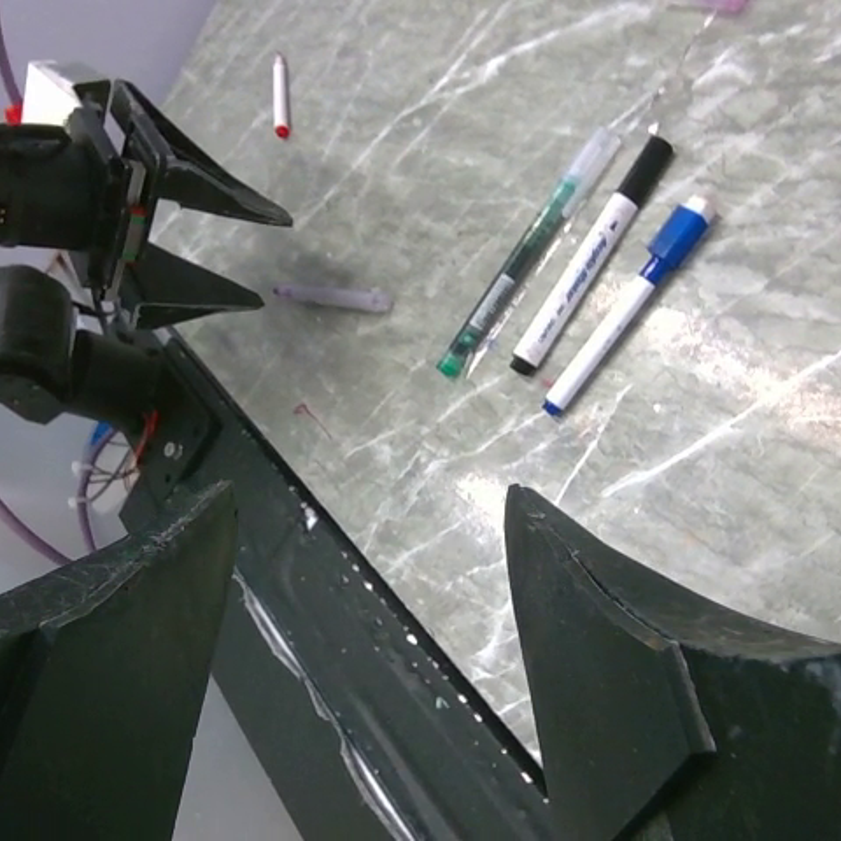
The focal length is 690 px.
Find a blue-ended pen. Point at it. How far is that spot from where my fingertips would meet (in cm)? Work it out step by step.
Where the fingertips would meet: pixel (366, 502), depth ≈ 14.9 cm
Blue-ended pen: pixel (677, 240), depth ≈ 28.7 cm
Ahead = object depth - fingertip depth = 28.7 - 14.9 = 13.8 cm
Right of the fingertips ≈ 12.5 cm
Down from the fingertips ≈ -9.2 cm
Distance = √(ahead² + right² + down²) = √(13.8² + 12.5² + (-9.2)²) = 20.8 cm
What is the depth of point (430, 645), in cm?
32.8
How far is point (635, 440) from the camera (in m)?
0.29
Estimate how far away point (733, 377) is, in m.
0.27
